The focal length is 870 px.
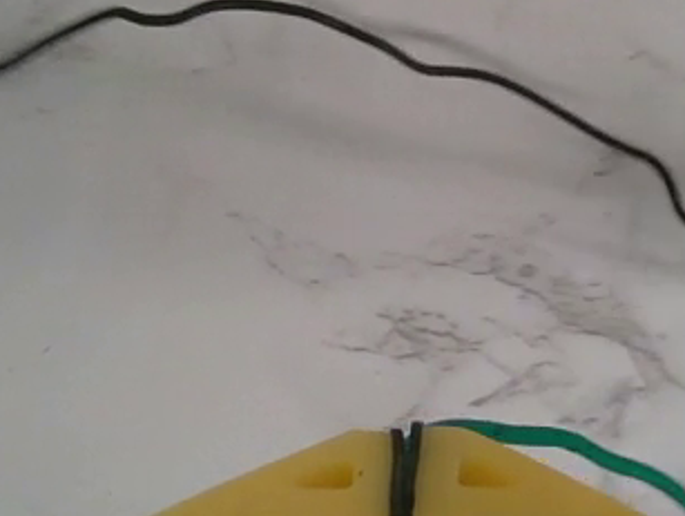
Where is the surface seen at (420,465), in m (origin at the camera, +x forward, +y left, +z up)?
(0.082, -0.007, -0.019)

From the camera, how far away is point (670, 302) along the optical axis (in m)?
0.263

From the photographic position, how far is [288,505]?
0.076 meters

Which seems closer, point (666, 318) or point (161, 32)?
point (161, 32)

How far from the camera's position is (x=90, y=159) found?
214 mm

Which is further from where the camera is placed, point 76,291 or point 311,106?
point 311,106

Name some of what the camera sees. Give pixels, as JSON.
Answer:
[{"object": "black cable", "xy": [360, 32]}]

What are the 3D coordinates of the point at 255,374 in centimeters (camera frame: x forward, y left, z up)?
(22.3, 2.2, -2.9)

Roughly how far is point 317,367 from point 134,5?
0.339 feet

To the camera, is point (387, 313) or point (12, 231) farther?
point (387, 313)

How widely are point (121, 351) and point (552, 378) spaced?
0.119 meters

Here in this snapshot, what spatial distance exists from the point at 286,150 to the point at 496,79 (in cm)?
6.7

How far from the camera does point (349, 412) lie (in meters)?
0.230

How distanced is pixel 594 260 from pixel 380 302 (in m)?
0.069

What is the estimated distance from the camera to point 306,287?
22.9cm

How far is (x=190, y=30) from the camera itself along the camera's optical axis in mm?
224

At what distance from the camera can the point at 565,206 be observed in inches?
10.02

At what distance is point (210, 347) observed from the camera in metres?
0.220
